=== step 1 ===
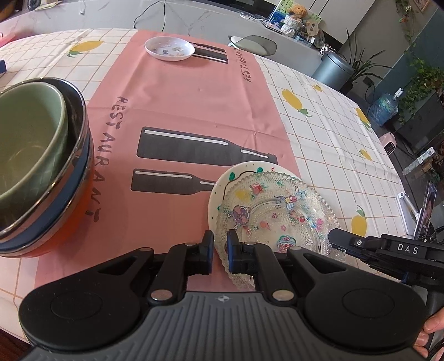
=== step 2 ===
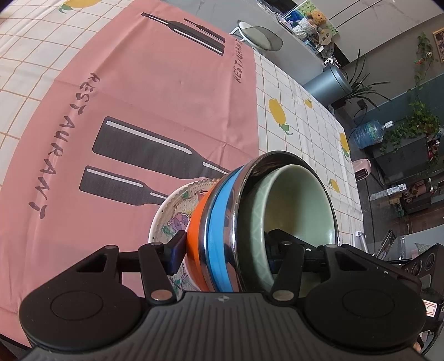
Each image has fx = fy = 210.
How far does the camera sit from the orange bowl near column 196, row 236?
11.5cm
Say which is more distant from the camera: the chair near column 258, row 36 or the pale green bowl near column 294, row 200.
the chair
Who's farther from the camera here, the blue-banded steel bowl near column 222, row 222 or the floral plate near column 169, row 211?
the floral plate
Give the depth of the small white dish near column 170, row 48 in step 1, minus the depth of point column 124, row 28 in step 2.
10.4cm
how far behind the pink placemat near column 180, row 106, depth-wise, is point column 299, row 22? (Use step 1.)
82.0cm
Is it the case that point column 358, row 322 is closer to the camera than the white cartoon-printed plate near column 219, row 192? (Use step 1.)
yep
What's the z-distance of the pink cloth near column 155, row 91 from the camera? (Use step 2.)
22.1cm
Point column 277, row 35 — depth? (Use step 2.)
107.4cm
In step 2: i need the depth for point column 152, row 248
9.5cm
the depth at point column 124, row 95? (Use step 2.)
19.6cm
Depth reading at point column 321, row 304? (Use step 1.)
5.1cm
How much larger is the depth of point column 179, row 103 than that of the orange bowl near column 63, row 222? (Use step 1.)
16.3cm
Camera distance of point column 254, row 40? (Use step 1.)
93.0cm
